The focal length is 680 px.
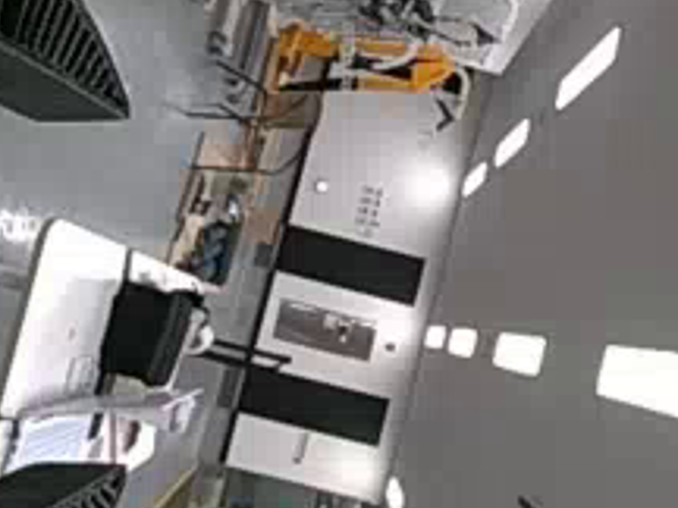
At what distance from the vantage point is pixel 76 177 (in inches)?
117.63

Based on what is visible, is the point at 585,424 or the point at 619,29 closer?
the point at 585,424

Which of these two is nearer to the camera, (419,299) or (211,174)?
(211,174)

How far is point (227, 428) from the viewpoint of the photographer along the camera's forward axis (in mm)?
9089

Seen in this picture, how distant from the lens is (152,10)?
3487 millimetres

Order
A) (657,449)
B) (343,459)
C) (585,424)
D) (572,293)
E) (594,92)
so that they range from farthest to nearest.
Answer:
(343,459) → (594,92) → (572,293) → (585,424) → (657,449)

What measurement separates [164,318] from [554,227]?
161.72 inches

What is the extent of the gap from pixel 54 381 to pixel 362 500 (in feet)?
27.72

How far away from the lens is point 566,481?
11.975 ft

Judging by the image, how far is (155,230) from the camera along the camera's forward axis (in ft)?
13.42

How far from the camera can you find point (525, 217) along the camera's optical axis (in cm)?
590.3

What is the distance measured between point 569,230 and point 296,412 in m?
5.49

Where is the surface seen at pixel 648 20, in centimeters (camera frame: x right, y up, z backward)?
(197.0, 148.8, -430.5)

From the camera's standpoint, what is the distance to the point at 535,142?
247.10 inches

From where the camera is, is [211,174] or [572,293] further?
[211,174]

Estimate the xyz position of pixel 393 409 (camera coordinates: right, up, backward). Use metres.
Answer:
(0.758, -2.134, -9.180)

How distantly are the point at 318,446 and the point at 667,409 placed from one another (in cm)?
682.2

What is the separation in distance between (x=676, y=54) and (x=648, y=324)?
5.186 ft

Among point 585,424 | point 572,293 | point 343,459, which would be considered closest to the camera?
point 585,424

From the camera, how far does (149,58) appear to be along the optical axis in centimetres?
353.4

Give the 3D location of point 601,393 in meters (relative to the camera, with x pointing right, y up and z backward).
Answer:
(1.394, -0.744, -3.512)

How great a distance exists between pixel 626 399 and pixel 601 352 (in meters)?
0.45

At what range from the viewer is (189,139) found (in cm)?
446.6
